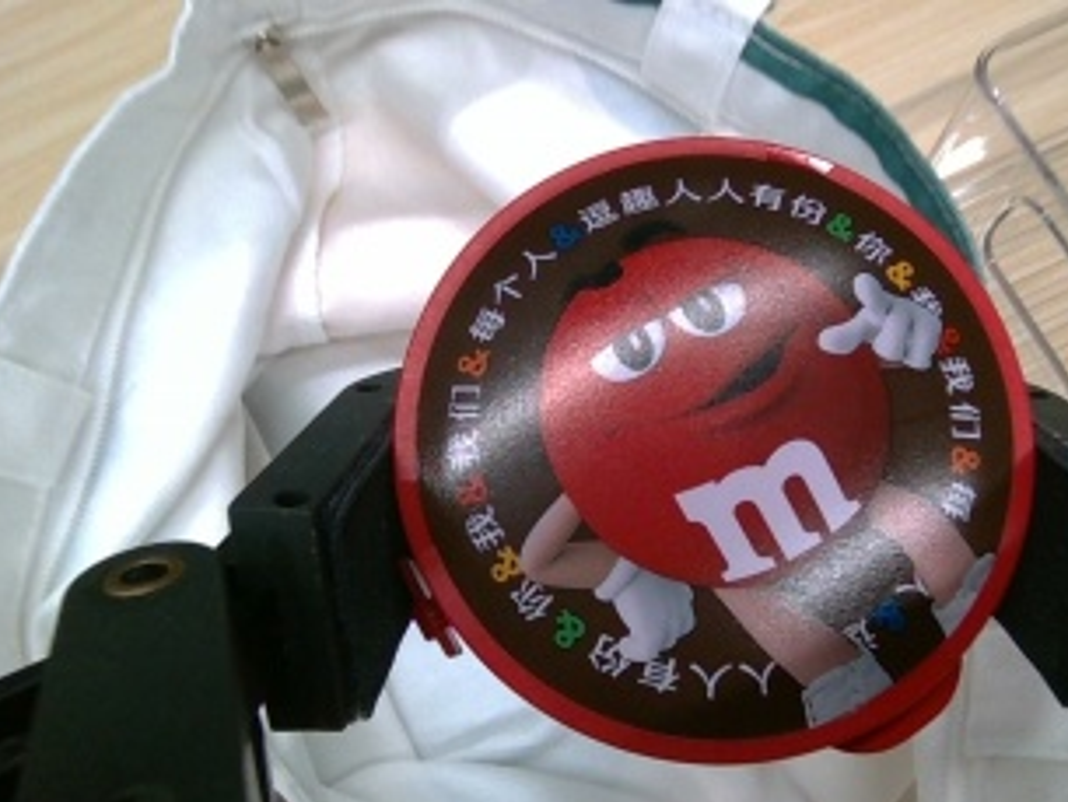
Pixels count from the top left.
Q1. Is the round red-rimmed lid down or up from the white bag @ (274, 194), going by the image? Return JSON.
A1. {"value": "down"}

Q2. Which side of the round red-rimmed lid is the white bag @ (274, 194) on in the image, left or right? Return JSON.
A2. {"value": "left"}

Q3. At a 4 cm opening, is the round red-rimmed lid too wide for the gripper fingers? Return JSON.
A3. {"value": true}

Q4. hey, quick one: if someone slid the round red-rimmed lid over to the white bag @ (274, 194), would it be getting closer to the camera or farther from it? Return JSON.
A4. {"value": "farther"}

